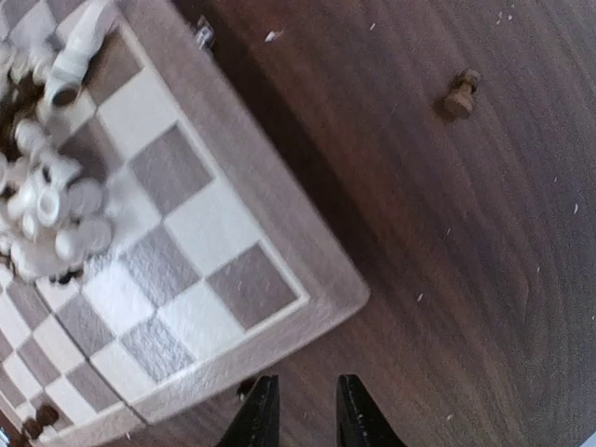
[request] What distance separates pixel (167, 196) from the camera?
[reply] 12.4 cm
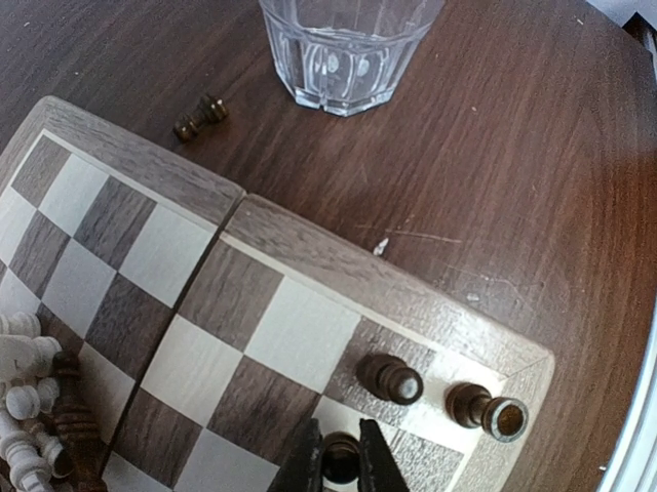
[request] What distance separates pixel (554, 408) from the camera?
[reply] 13.9 cm
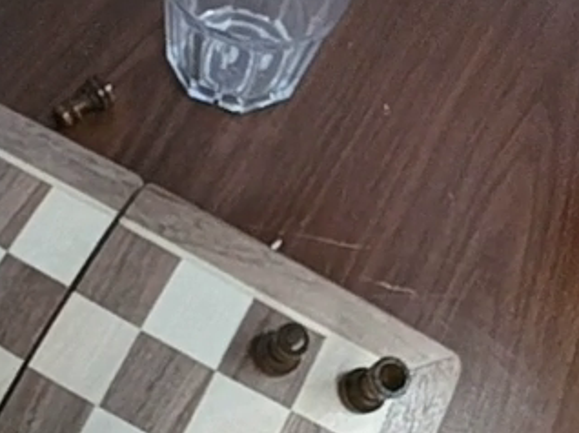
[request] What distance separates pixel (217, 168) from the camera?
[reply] 27.1 cm
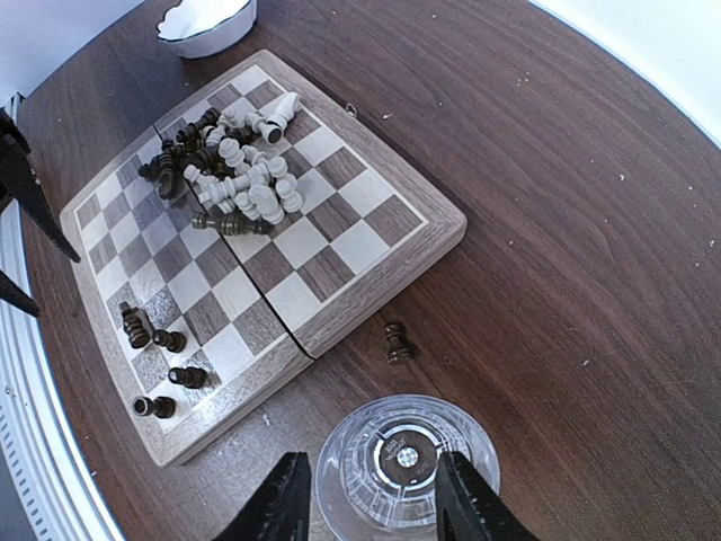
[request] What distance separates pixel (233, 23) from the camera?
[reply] 36.9 cm
